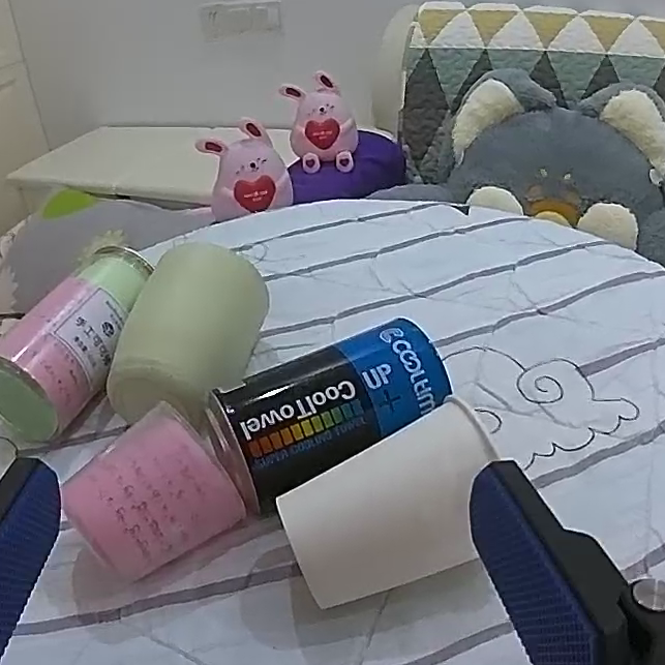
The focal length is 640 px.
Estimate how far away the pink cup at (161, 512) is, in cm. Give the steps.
True size ≈ 5.9 cm
Opposite edges: (108, 446), (191, 549)
Size in the image = √((191 - 108)² + (549 - 446)²) = 132 px
Depth = focal length × true size / size in the image = 640 × 5.9 / 132 = 28.6 cm
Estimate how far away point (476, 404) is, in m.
0.34
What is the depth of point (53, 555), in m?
0.29
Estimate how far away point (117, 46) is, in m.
1.75
